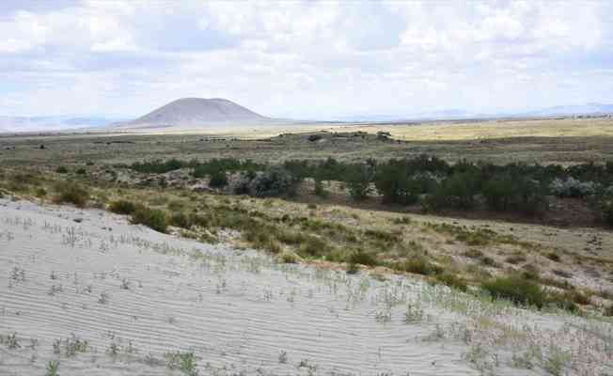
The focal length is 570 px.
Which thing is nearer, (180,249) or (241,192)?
(180,249)

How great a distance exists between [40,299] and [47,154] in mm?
62997

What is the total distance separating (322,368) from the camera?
5.78 meters

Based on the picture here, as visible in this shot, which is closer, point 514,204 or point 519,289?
point 519,289

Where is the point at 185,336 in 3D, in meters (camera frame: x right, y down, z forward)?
(-1.32, 1.63, 6.23)

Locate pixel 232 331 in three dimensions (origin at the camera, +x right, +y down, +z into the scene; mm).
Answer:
(-866, 1682, 6680)

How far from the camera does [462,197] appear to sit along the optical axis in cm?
2553

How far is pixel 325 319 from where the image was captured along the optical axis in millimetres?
7695

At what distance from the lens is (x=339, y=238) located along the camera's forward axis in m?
17.9

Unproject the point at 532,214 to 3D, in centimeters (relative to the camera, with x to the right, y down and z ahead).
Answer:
(967, 115, 2436)

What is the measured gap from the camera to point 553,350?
6.84 m

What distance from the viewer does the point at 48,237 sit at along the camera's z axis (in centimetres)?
1034

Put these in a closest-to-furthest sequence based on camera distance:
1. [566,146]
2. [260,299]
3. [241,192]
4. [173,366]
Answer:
[173,366] → [260,299] → [241,192] → [566,146]

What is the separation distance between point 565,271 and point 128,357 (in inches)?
538

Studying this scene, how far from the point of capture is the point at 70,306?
21.5 ft

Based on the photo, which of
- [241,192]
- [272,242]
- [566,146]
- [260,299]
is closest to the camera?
[260,299]

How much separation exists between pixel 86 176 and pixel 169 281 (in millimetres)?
28416

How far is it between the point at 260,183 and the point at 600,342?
75.2ft

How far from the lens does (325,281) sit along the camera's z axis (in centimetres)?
1037

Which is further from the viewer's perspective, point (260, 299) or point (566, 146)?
point (566, 146)

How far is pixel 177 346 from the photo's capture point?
19.3 ft

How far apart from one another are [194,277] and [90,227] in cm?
501

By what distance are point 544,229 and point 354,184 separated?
31.5 feet
